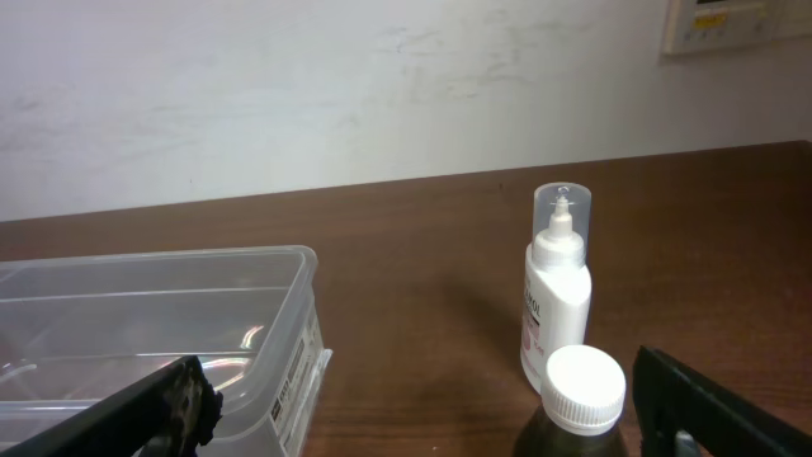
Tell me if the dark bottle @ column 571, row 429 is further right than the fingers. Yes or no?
yes
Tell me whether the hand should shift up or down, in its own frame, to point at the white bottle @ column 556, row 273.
Move the gripper down.
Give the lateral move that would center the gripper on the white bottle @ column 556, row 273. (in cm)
8.5 cm right, approximately.
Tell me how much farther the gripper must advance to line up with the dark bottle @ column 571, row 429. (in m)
The dark bottle @ column 571, row 429: 0.037 m.
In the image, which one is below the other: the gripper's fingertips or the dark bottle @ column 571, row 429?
The dark bottle @ column 571, row 429 appears below the gripper's fingertips in the image.
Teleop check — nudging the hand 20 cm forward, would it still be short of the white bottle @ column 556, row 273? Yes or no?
no
